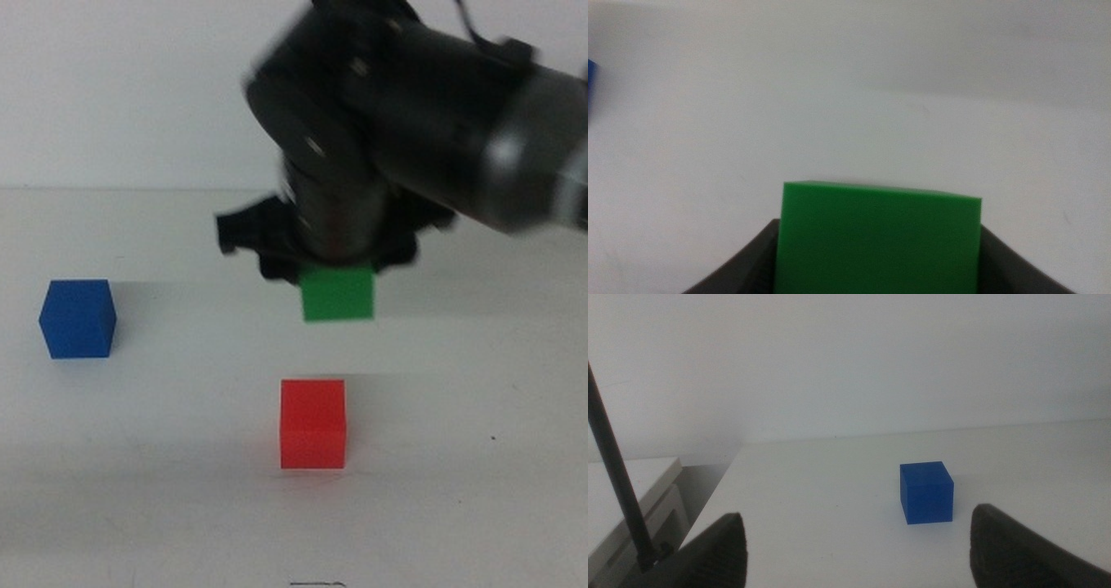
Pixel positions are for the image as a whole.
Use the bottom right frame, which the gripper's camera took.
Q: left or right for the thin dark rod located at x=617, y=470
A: Left
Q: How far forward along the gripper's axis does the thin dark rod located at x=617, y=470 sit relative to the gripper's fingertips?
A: Roughly 28.6 cm
